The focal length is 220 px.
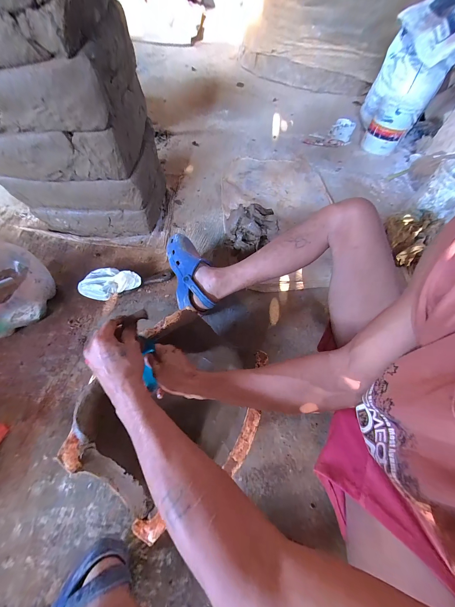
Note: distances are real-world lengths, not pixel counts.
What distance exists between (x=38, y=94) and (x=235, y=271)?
50.5 cm

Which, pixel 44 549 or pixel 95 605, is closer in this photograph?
pixel 95 605

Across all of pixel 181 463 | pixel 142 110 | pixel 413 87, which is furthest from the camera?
pixel 413 87

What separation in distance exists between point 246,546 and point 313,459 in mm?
367

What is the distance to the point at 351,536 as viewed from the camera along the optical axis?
37.7cm

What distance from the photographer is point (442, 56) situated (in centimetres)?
81.8

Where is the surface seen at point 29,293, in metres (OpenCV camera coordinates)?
(-0.486, -0.024, 0.532)

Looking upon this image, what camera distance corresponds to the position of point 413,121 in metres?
0.972

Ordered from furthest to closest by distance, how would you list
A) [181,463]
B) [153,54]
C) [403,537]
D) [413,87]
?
[153,54] > [413,87] > [403,537] > [181,463]

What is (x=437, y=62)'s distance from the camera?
0.840 meters

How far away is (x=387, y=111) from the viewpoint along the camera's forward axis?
92.0 cm

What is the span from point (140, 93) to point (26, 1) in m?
0.330

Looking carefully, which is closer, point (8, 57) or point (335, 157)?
point (8, 57)

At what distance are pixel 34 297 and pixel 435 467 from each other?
0.776 meters

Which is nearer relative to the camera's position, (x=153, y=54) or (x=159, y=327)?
(x=159, y=327)

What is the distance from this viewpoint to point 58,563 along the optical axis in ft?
1.281

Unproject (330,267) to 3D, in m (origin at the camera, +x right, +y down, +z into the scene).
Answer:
(0.342, -0.119, 0.722)

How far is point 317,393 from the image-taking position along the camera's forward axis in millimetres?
332

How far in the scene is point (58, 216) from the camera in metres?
0.676

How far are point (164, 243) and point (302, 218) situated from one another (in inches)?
20.60

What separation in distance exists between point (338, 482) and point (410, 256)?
71.4 cm

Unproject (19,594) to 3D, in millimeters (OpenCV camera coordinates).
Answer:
(-357, 500, 372)

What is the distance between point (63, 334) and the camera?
591mm
